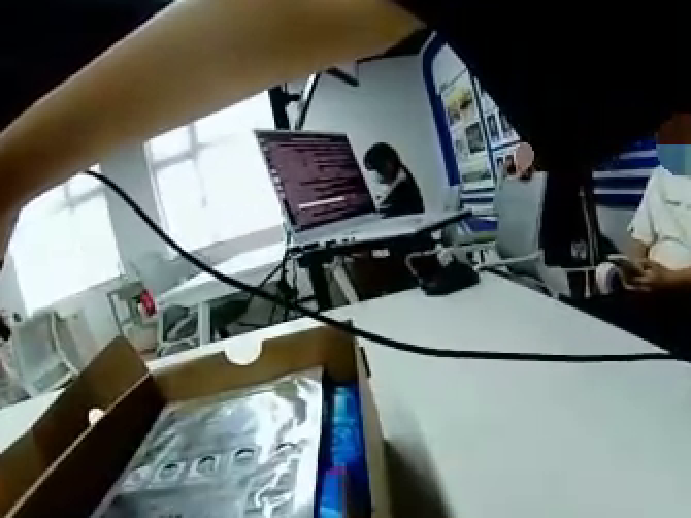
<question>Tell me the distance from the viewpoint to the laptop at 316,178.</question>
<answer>93.9 cm</answer>
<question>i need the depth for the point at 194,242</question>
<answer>429.9 cm</answer>
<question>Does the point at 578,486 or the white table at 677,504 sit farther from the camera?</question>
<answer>The point at 578,486</answer>
